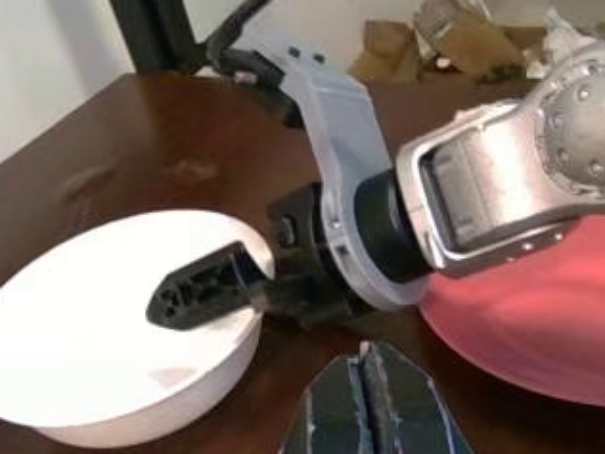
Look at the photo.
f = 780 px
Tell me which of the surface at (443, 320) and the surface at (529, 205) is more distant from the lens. surface at (443, 320)
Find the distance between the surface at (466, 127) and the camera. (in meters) 0.296
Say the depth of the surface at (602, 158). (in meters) 0.257
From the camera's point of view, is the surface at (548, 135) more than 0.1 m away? Yep.
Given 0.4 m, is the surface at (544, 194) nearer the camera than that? Yep.
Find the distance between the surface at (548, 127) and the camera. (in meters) 0.270
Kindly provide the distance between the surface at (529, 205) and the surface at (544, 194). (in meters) 0.007
